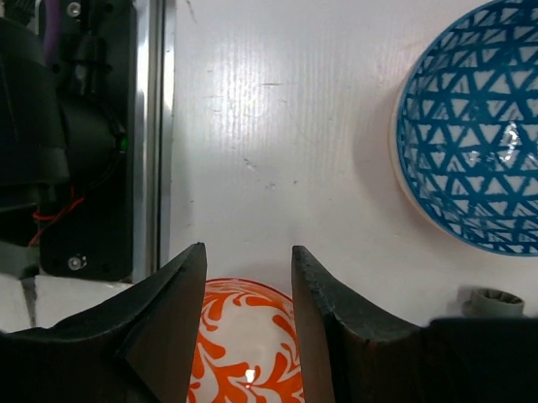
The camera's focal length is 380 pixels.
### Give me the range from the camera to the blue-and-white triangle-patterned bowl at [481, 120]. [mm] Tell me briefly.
I'd estimate 216 millimetres.

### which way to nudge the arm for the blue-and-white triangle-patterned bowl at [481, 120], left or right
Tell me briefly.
Right, I think.

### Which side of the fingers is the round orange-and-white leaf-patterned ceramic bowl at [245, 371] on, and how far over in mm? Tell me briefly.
I'd say 5 millimetres left.

